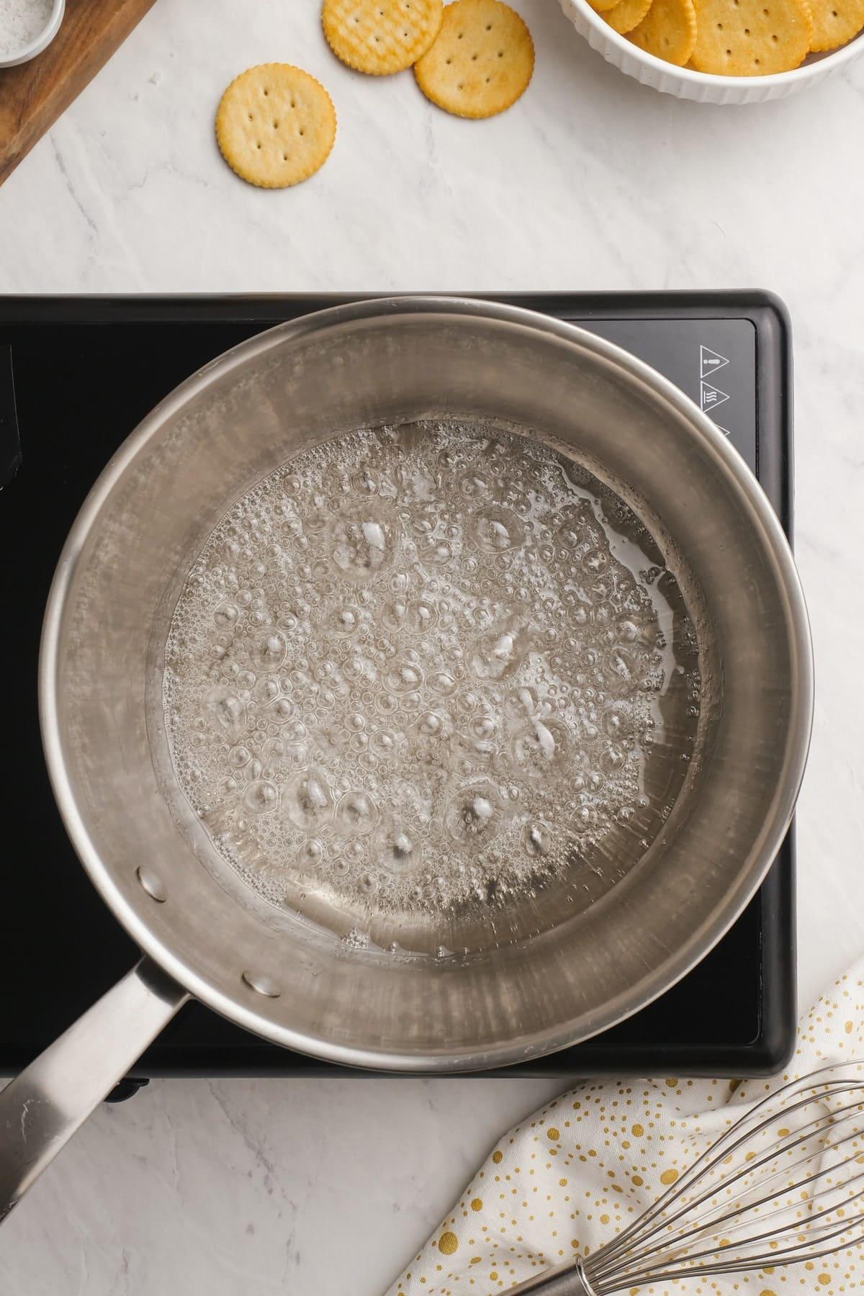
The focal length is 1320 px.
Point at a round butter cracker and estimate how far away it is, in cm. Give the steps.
Pixel: (275, 126)
Edges: (271, 188), (279, 64)
Apparent size = sqrt((279 - 271)^2 + (188 - 64)^2) = 124 px
Physical size ≈ 4.7 cm
Depth = focal length * physical size / apparent size = 1320 * 4.7 / 124 = 50.0 cm
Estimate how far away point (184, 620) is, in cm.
45.1
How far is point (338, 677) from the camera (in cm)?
45.0
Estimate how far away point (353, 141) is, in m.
0.51
